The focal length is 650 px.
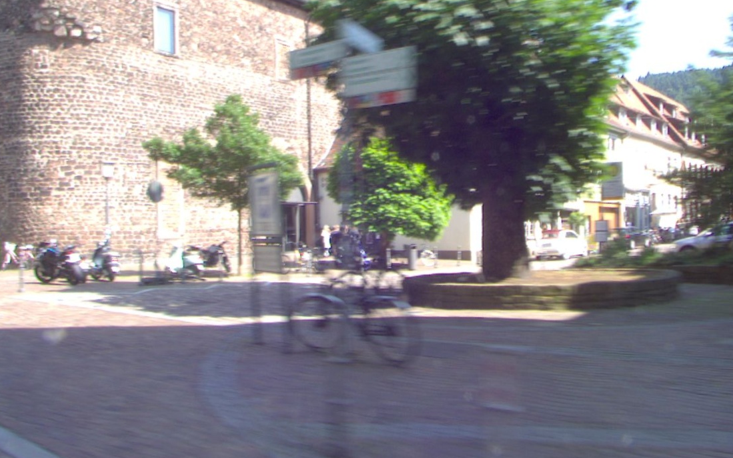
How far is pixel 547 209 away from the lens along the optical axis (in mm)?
12405

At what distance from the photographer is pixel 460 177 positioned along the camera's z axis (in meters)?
13.1

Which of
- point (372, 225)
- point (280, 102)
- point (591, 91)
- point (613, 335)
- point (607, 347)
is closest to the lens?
point (607, 347)

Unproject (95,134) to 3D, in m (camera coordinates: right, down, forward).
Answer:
(-11.68, -3.94, 28.68)

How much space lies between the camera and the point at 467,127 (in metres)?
12.8

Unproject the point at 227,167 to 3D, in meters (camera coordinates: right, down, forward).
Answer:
(-4.54, -1.93, 21.70)

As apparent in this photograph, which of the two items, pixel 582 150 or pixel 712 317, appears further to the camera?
pixel 582 150

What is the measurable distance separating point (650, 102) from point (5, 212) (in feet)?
190

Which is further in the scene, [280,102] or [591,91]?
[280,102]

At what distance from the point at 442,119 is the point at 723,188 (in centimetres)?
1114

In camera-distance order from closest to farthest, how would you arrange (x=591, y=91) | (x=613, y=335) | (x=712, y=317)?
(x=613, y=335)
(x=712, y=317)
(x=591, y=91)

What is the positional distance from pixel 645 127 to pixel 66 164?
156ft

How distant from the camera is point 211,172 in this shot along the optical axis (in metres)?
22.1

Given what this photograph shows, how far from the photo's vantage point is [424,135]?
13373mm

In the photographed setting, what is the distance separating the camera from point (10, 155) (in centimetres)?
2863

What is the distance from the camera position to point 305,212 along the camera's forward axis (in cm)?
3853

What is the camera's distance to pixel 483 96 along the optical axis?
11572mm

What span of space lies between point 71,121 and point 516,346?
84.3 ft

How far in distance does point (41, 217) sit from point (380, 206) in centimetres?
1442

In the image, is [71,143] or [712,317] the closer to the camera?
[712,317]

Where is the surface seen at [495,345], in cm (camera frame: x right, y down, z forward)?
(157, 136, 787)

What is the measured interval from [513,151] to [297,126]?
88.1 feet

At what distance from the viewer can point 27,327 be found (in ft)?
32.4
